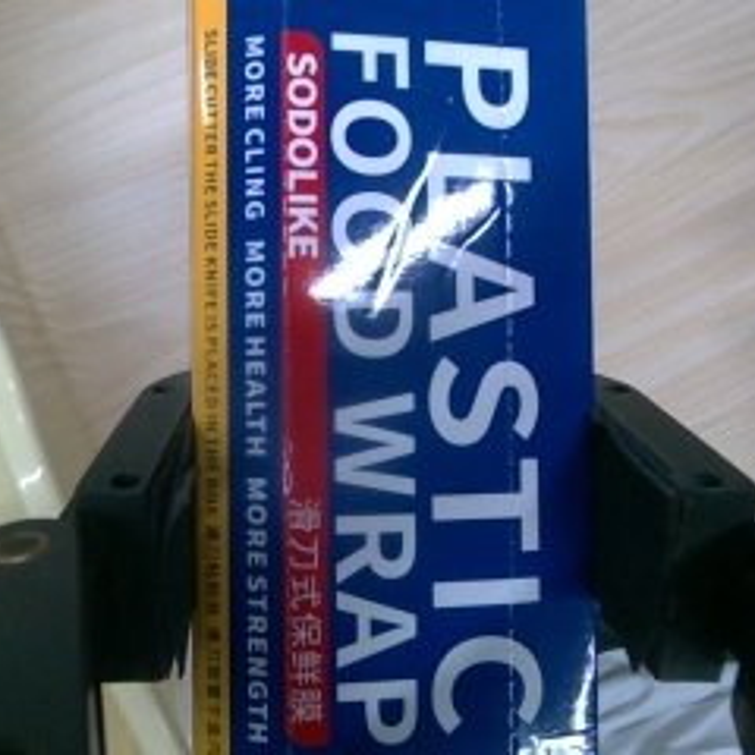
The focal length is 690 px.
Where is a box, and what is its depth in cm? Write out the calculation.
Pixel: (394, 621)
Opposite edges: (196, 377), (589, 377)
Apparent span = 589 - 196 = 393 px
Actual span ≈ 5.2 cm
Distance = focal length * actual span / apparent span = 690 * 5.2 / 393 = 9.1 cm
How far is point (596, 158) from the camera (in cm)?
37.1
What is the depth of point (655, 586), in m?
0.08
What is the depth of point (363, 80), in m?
0.09
